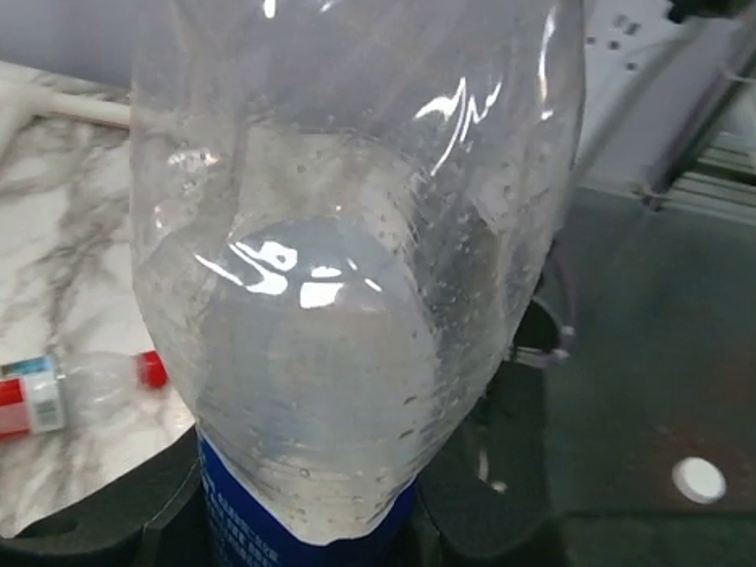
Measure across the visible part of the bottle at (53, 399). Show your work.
Actual size ≈ 5.9 cm
Endpoints: (45, 355), (59, 428)
Apparent size = √((59 − 45)² + (428 − 355)²) = 74 px
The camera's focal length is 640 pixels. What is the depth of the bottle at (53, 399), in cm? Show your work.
Distance from the camera = focal length × actual size ÷ apparent size = 640 × 5.9 ÷ 74 = 51.0 cm
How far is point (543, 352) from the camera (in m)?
0.649
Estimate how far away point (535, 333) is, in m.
0.662
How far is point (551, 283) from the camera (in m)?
0.711
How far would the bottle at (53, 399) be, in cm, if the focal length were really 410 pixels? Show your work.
Distance from the camera = focal length × actual size ÷ apparent size = 410 × 5.9 ÷ 74 = 32.7 cm
